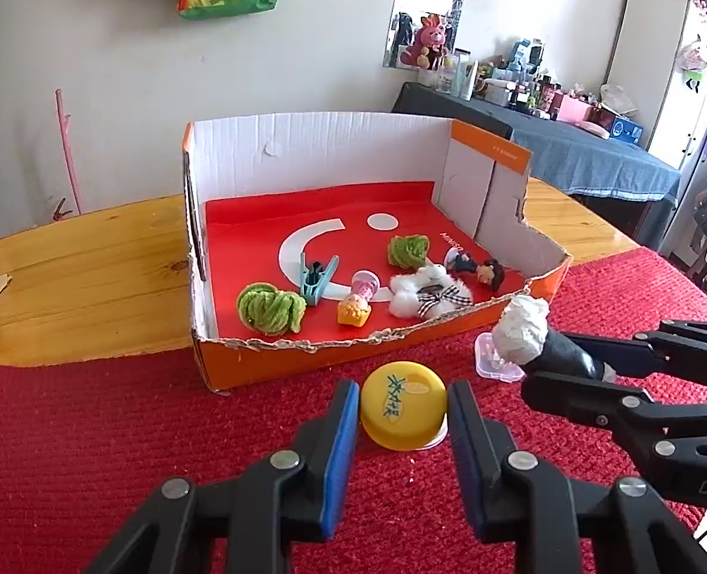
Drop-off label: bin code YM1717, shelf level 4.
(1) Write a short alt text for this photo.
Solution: A robot gripper holds a round yellow object in front of an open cardboard box of small trinkets.
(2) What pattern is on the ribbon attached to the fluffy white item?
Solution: Black and white checks
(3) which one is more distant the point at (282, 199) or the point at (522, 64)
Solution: the point at (522, 64)
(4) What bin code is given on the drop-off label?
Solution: YM1717
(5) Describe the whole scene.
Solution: Black gripper jaws hold a round yellow object above a red textured cloth on a wooden table. Behind it is an open cardboard box with a red bottom holding small items such as green yarn bundles, a clip and a fluffy white piece. In the background, a table with a blue-grey cover is crowded with bottles and other small things, and a pink stuffed toy is nearby.
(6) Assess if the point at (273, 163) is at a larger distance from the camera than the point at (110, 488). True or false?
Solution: true
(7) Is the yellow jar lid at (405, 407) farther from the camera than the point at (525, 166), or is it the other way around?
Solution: the point at (525, 166)
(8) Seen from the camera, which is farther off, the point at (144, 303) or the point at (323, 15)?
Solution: the point at (323, 15)
